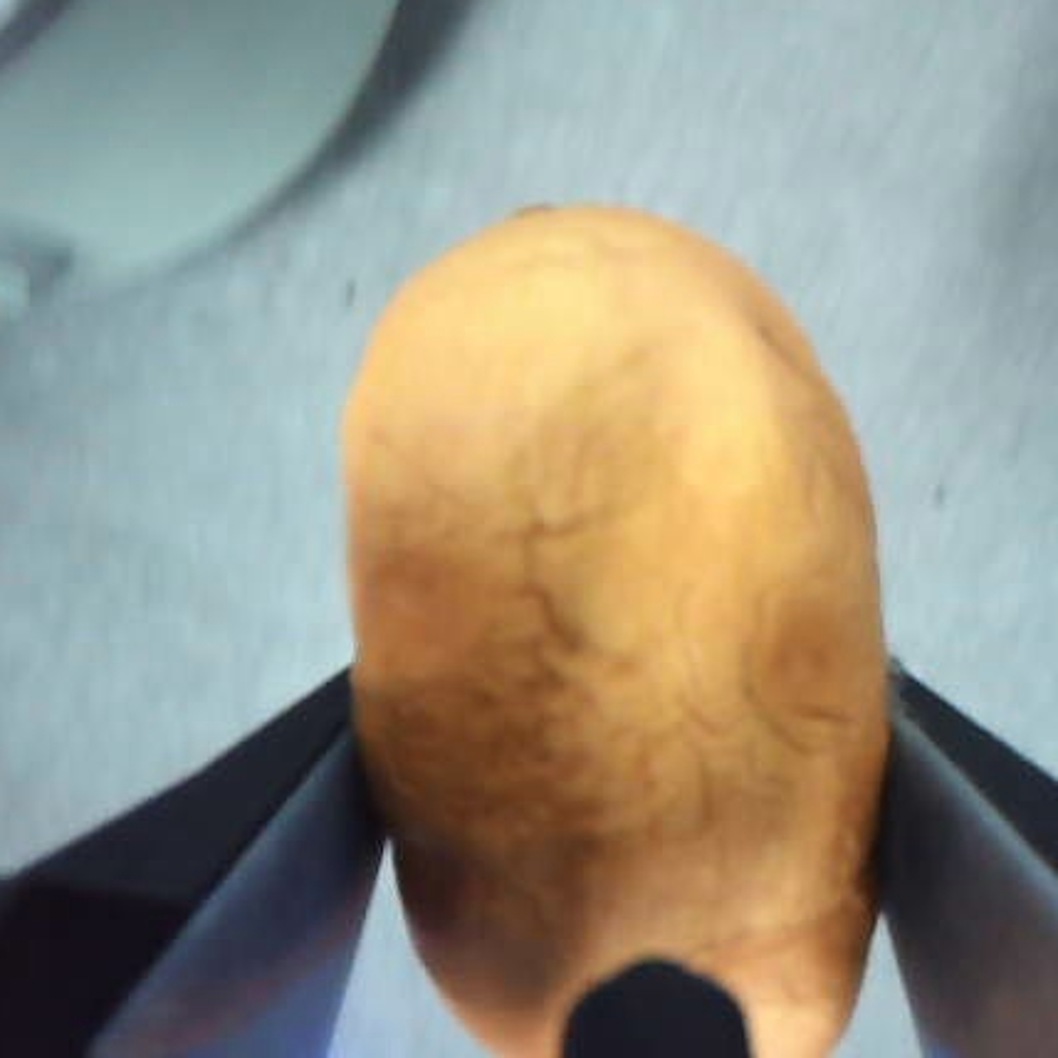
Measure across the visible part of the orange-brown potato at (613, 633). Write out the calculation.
Physical span: about 4.8 cm
Edge pixels: (357, 643), (880, 624)
Span in the image = sqrt((880 - 357)^2 + (643 - 624)^2) = 523 px
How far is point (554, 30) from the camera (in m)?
0.354
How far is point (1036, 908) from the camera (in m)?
0.086
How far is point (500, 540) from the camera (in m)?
0.090
